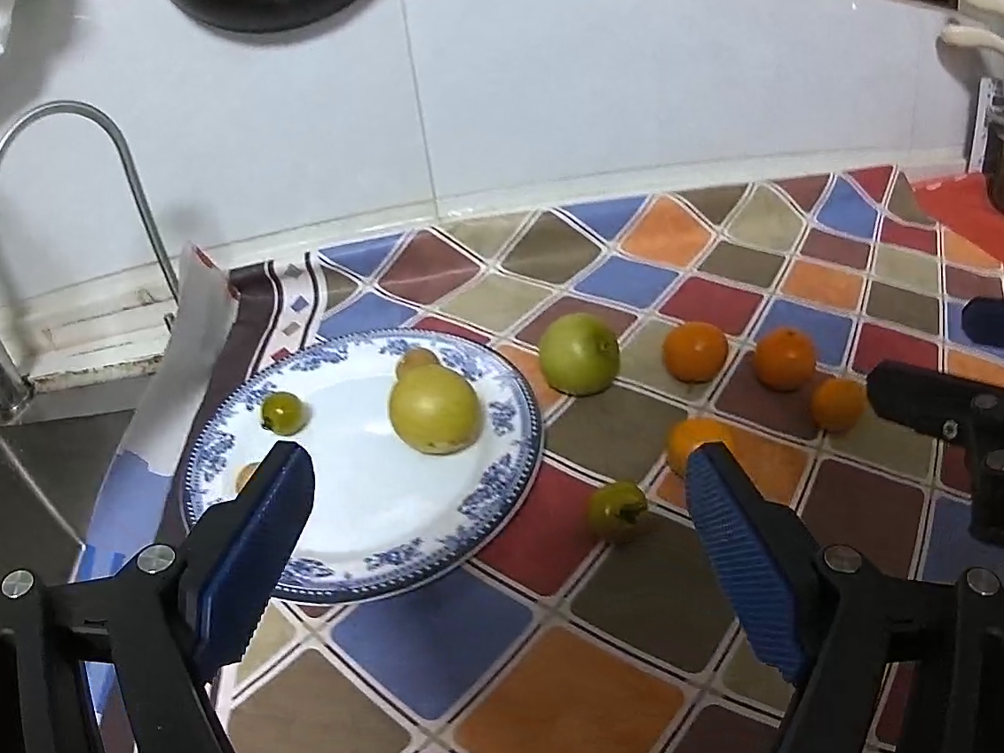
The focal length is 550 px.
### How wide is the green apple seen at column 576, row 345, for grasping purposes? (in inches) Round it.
Roughly 2 inches.

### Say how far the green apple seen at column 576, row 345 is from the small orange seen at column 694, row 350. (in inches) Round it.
I get 3 inches.

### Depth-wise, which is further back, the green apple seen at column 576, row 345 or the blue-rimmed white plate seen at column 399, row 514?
That would be the green apple.

